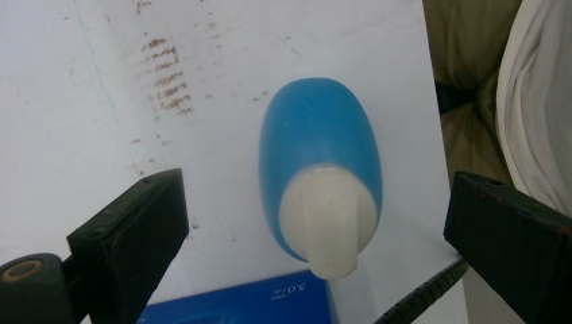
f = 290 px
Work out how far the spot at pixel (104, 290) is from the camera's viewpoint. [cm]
roughly 6.1 centimetres
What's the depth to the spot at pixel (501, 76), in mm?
roughly 334 millimetres
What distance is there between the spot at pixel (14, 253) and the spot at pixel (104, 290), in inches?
roughly 14.4 inches
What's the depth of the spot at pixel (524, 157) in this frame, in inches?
roughly 13.2 inches
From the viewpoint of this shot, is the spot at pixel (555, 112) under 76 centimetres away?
yes
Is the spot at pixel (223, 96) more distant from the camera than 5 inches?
yes
